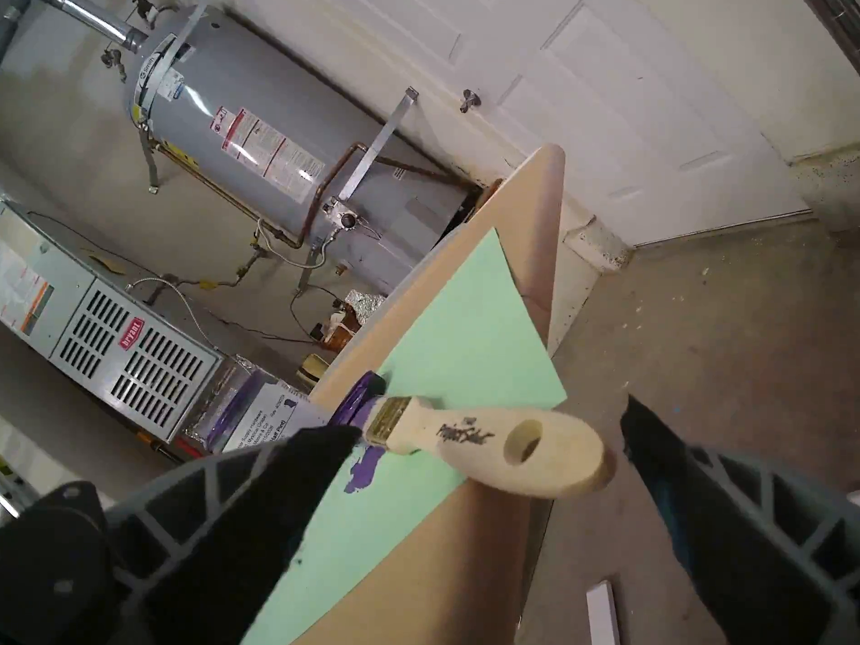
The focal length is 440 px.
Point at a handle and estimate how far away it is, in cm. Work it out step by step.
Location: (514, 443)
Edges: (495, 487), (509, 407)
Span in pixels = sqrt((509 - 495)^2 + (487 - 407)^2) = 81 px
Real span: about 2.0 cm
Distance from the camera = focal length * real span / span in pixels = 440 * 2.0 / 81 = 10.9 cm
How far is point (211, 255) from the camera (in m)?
2.031
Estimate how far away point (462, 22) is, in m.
1.172
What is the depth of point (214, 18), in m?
1.572
